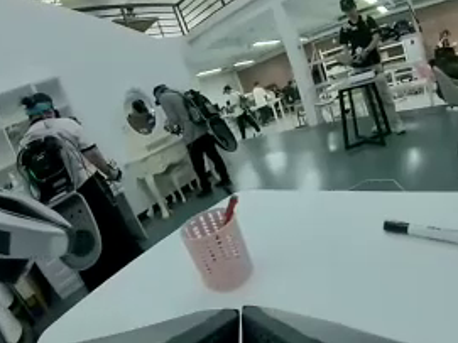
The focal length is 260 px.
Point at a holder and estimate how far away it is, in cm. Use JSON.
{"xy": [217, 249], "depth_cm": 35.6}
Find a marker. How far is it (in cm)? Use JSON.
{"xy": [436, 235], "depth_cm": 30.5}
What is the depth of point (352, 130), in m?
3.314
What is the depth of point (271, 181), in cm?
288.4
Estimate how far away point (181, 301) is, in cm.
38.1
